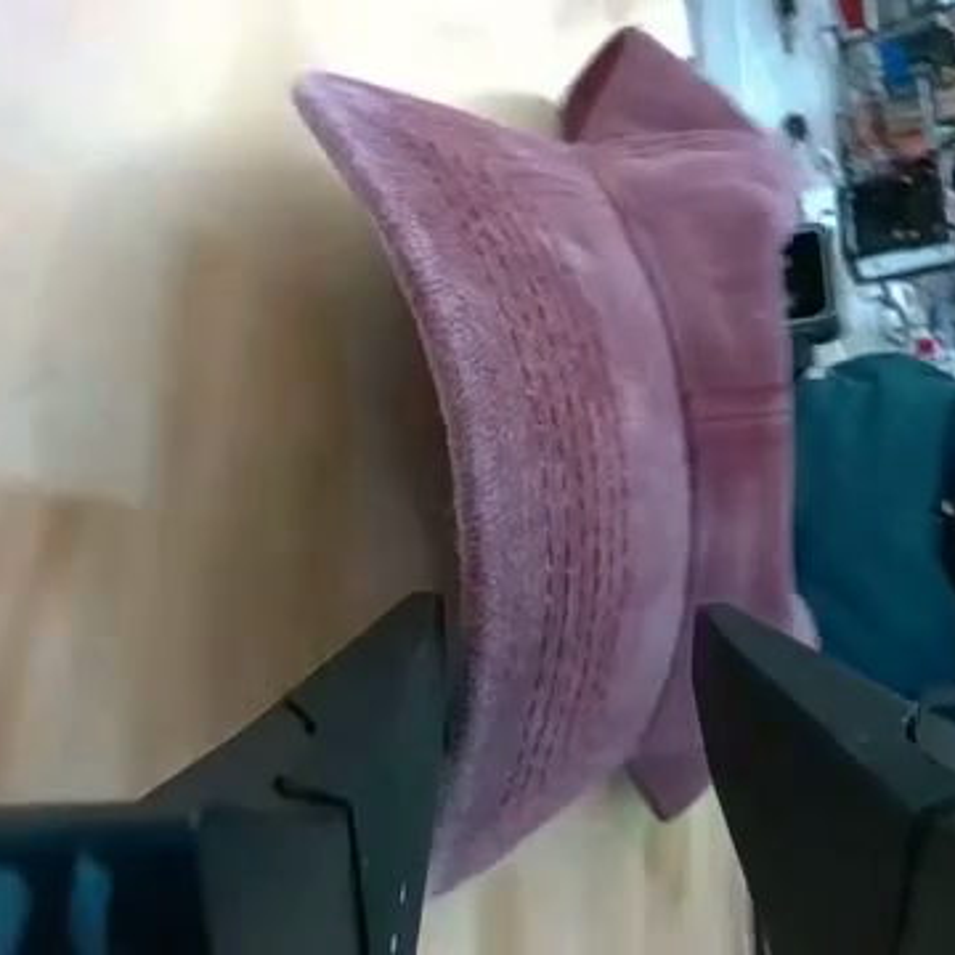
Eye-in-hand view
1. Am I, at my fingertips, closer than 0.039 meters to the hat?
No.
